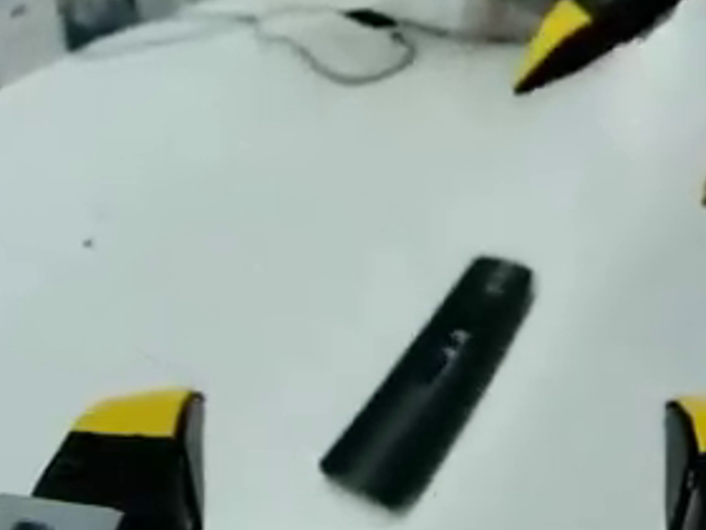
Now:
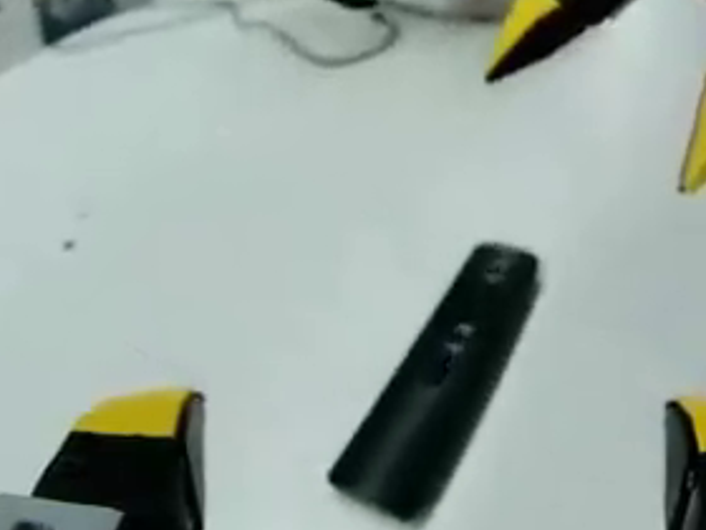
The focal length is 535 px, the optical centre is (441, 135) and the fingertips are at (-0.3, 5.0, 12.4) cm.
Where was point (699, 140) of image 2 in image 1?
out of view
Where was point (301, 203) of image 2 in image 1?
[313, 212]
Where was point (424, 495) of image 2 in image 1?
[413, 483]
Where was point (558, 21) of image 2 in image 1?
[588, 38]
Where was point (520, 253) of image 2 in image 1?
[516, 266]
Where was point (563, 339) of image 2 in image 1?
[557, 347]
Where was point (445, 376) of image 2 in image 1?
[438, 377]
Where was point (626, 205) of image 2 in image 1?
[639, 220]
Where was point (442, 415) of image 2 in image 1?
[434, 413]
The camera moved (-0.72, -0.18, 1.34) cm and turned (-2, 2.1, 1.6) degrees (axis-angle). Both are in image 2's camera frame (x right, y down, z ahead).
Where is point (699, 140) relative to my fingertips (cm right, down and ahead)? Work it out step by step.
Match in image 1: out of view, so can't triangulate
Estimated depth ~ 17.0 cm
Right of the camera ~ 8.9 cm
Down from the camera ~ 0.1 cm
Offset = (right, down, depth) - fingertips = (8.9, 0.1, 17.0) - (-0.3, 5.0, 12.4) = (9.2, -4.9, 4.6) cm
Would closing now pinch that exact spot? no
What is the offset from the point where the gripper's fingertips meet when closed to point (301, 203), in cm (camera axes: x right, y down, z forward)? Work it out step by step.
Match in image 1: (313, 212)
Lens distortion: small
Corrected for the turn = (313, 212) rotated by (2, -2.1, -1.6) degrees = (295, 197)
Disparity in x = 295 - 301 = -6 px, too small to triangulate
Estimated depth ~ 33.6 cm
Right of the camera ~ -9.1 cm
Down from the camera ~ 4.3 cm
Offset = (right, down, depth) - fingertips = (-9.1, 4.3, 33.6) - (-0.3, 5.0, 12.4) = (-8.8, -0.7, 21.2) cm
Would closing now pinch that exact spot? no
